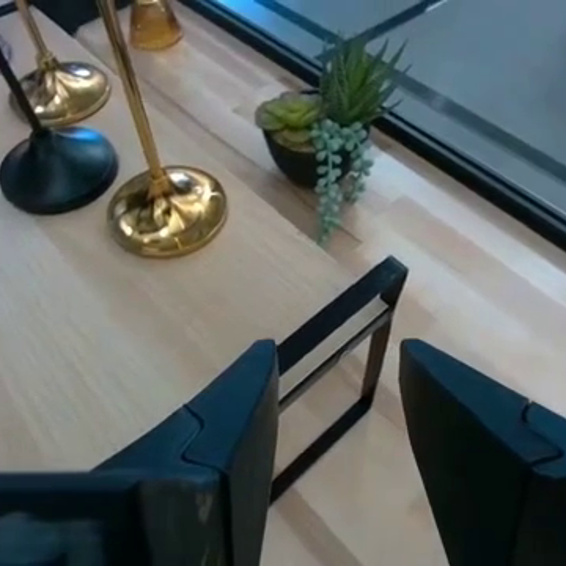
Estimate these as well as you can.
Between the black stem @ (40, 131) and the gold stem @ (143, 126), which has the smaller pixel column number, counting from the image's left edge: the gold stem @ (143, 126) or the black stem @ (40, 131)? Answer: the black stem
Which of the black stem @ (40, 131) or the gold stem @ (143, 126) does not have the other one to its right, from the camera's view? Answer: the gold stem
